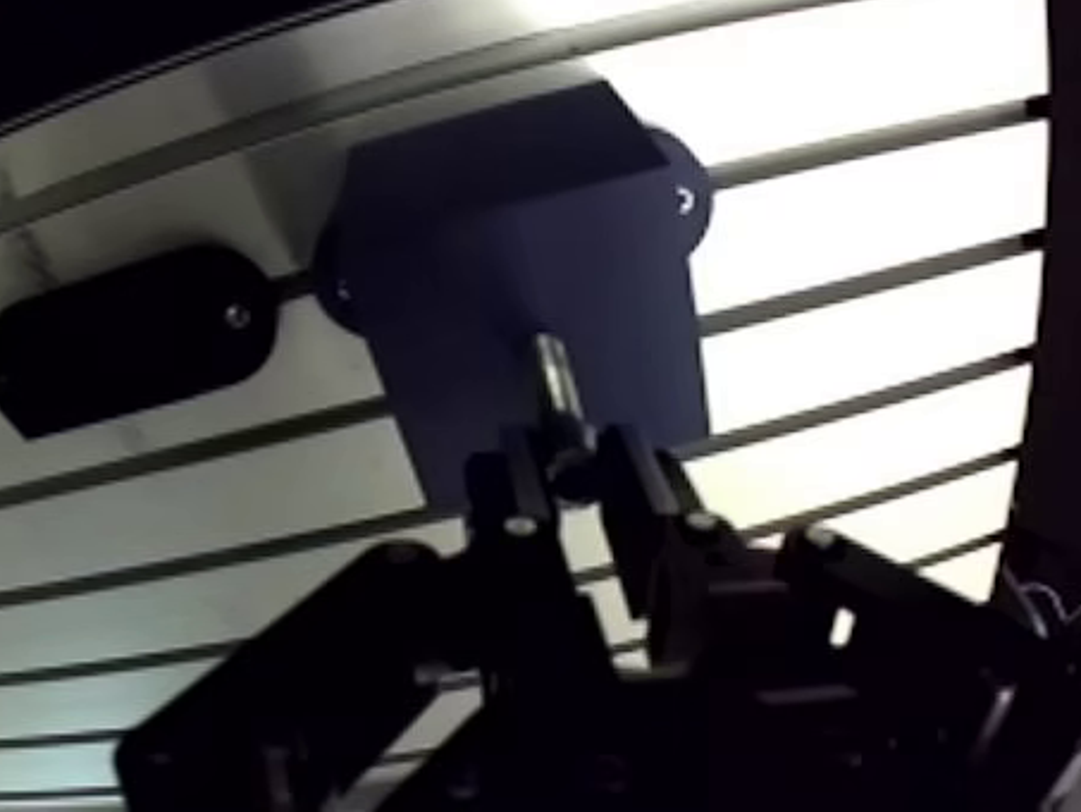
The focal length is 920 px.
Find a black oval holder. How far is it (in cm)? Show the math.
Location: (118, 340)
Edges: (108, 274), (152, 405)
Apparent size = √((152 − 108)² + (405 − 274)²) = 138 px
True size ≈ 4.4 cm
Distance from the camera = focal length × true size ÷ apparent size = 920 × 4.4 ÷ 138 = 29.3 cm
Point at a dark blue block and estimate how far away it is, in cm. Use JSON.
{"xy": [476, 225], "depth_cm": 19.0}
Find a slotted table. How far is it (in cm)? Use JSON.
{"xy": [831, 127], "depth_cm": 24.6}
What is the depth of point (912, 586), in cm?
11.5
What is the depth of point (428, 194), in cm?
20.5
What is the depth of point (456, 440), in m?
0.22
